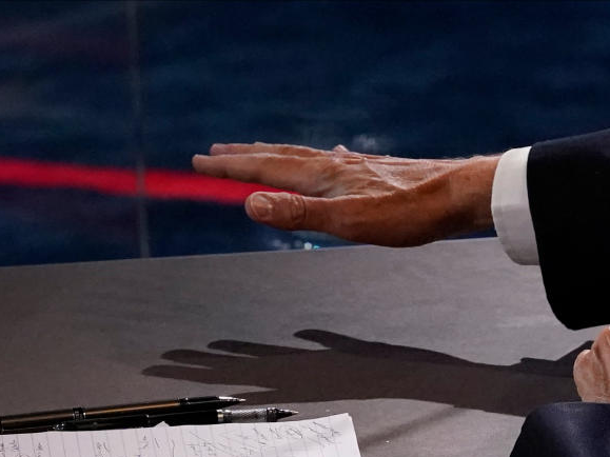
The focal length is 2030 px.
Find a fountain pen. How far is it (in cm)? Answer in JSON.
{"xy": [174, 418], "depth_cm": 108.8}
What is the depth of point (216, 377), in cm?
115.4
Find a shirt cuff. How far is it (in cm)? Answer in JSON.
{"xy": [514, 207], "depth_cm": 122.4}
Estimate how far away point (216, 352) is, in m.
1.188
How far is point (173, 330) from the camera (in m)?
1.217
